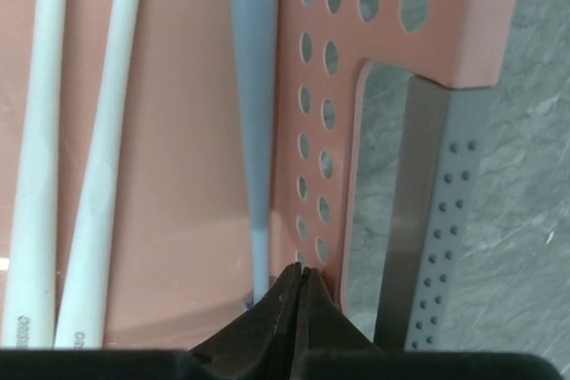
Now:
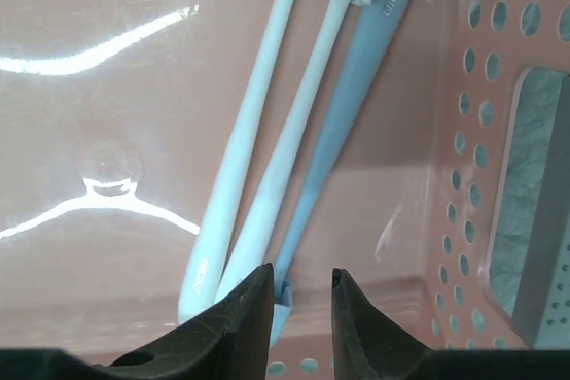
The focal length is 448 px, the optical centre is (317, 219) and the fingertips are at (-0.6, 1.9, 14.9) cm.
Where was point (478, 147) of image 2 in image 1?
[324, 152]
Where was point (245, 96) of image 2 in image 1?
[28, 100]
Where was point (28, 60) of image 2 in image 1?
out of view
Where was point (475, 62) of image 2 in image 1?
[312, 50]
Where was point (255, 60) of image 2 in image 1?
[31, 55]
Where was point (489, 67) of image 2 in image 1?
[327, 58]
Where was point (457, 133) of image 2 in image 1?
[299, 134]
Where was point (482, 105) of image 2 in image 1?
[323, 103]
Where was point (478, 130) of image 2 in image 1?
[322, 132]
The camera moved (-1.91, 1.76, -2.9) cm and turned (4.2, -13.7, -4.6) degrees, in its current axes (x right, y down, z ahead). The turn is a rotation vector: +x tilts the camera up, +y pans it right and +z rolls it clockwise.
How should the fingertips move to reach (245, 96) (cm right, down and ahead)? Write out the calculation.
Same point in image 1: (28, 100)
Lens distortion: small
Without the rotation = (28, 100) rotated by (-4.2, 13.7, 4.6) degrees = (172, 130)
Disparity in x = 172 − 245 = -73 px
Pixels from centre = 172 − 317 = -145 px
Depth = (focal length × move right − pixels from centre × move ahead) / disparity = (448 × (-1.91) − (-145) × (-2.9)) / (-73) = (-855.68 − 420.5) / (-73) = -1276.18 / (-73) = 17.5 cm
Right of the camera = (x − centre x) × depth / focal length = (245 − 317) × 17.5 / 448 = -2.8 cm
Down from the camera = (y − centre y) × depth / focal length = (96 − 219) × 17.5 / 448 = -4.8 cm
Offset = (right, down, depth) − fingertips = (-2.8, -4.8, 17.5) − (-0.6, 1.9, 14.9) = (-2.2, -6.7, 2.6) cm
Would the fingertips close on that exact spot? no
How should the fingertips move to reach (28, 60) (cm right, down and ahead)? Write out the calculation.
Same point in image 1: out of view, so can't triangulate
Depth by eye ≈ 15.7 cm
Right of the camera ≈ -10.3 cm
Down from the camera ≈ -5.6 cm
Offset = (right, down, depth) − fingertips = (-10.3, -5.6, 15.7) − (-0.6, 1.9, 14.9) = (-9.7, -7.5, 0.8) cm
Would the fingertips close on that exact spot? no
